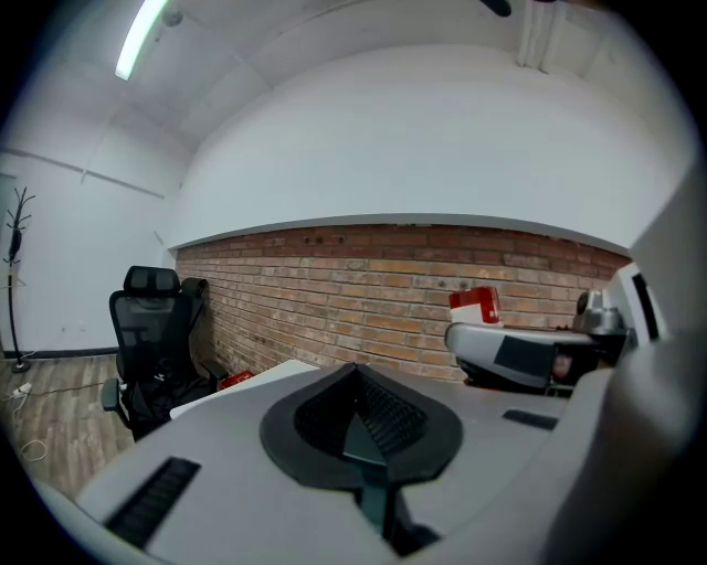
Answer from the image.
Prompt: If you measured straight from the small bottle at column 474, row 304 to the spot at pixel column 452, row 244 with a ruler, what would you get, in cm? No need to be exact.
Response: about 59 cm

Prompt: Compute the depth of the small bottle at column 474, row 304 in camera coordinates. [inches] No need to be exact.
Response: about 5 in

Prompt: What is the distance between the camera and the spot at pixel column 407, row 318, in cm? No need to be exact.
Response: about 64 cm

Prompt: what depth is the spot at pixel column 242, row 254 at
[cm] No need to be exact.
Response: about 103 cm

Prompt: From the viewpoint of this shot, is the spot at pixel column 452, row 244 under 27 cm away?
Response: no

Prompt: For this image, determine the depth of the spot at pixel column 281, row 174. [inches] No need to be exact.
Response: about 30 in

